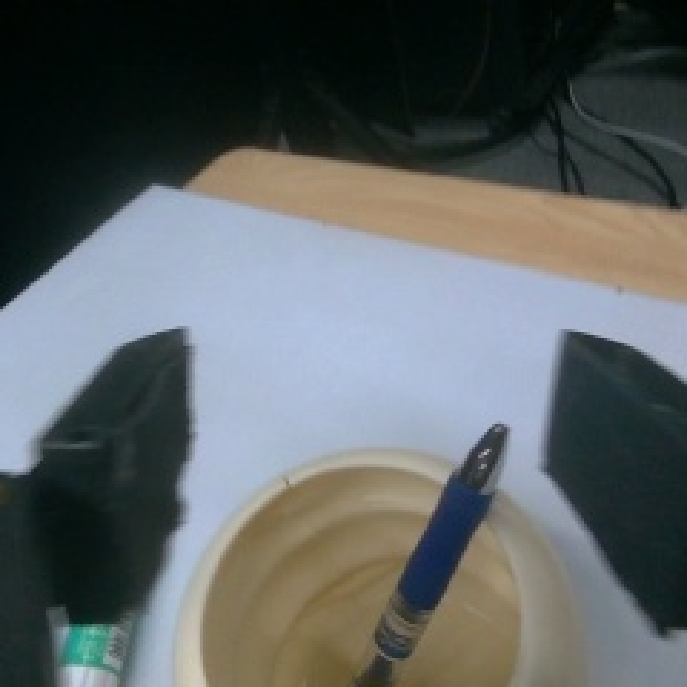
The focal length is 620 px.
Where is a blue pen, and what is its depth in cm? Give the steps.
Position in the image: (439, 559)
Opposite edges: (416, 548), (457, 569)
Size in the image = sqrt((457 - 416)^2 + (569 - 548)^2) = 46 px
True size: about 1.1 cm
Depth = focal length * true size / size in the image = 620 * 1.1 / 46 = 14.8 cm
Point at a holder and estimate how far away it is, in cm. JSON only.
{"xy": [253, 616], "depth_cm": 18.7}
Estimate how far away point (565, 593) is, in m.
0.143
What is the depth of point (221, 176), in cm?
57.6
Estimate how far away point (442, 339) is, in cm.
33.3
